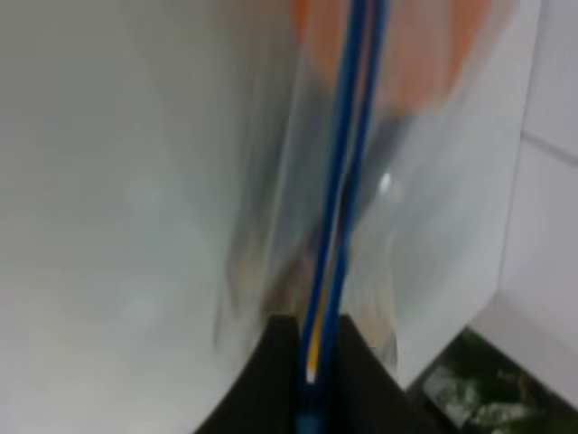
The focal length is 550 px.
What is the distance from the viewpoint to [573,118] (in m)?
0.519

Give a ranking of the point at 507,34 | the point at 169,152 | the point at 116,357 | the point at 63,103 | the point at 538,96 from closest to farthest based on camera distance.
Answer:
1. the point at 63,103
2. the point at 169,152
3. the point at 116,357
4. the point at 507,34
5. the point at 538,96

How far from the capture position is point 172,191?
0.834ft

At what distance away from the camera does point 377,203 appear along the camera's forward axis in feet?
1.369

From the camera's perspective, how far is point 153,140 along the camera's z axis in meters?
0.229

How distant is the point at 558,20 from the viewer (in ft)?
1.462

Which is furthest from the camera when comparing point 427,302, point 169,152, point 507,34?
point 427,302

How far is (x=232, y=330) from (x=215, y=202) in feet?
0.386

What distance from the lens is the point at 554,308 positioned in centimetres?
73.8

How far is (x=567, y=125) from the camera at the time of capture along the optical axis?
527 mm

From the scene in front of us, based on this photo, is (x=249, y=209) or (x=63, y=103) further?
(x=249, y=209)

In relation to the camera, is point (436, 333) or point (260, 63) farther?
point (436, 333)

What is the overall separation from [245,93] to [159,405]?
0.212 metres

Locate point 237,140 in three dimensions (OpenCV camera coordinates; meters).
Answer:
(-0.025, -0.035, 0.265)

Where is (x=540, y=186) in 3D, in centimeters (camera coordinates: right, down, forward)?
(27.7, -3.0, 60.8)

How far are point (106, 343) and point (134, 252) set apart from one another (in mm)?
55

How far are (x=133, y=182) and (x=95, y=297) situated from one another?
61 mm

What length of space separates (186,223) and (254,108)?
66mm

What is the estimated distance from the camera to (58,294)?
0.788ft

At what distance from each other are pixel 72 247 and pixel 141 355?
9.8cm

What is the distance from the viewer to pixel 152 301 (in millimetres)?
286

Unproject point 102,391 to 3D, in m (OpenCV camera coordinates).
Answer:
(-0.100, 0.096, 0.300)

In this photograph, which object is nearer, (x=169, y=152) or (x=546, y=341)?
(x=169, y=152)
